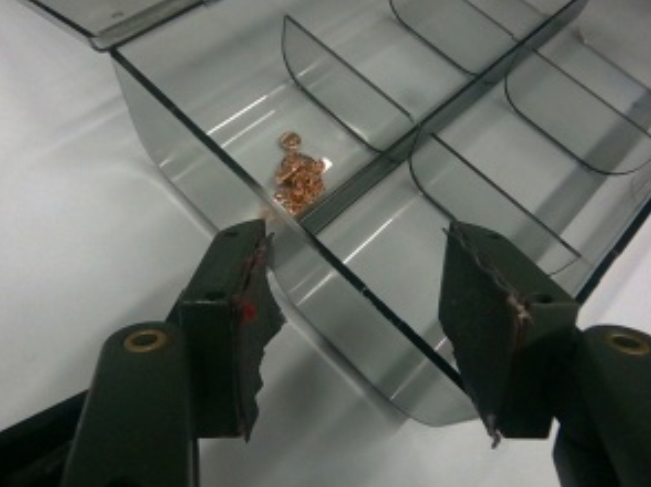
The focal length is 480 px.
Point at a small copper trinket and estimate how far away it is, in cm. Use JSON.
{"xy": [300, 171], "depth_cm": 15.7}
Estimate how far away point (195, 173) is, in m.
0.13
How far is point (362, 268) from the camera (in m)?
0.15
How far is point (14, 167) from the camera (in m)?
0.15
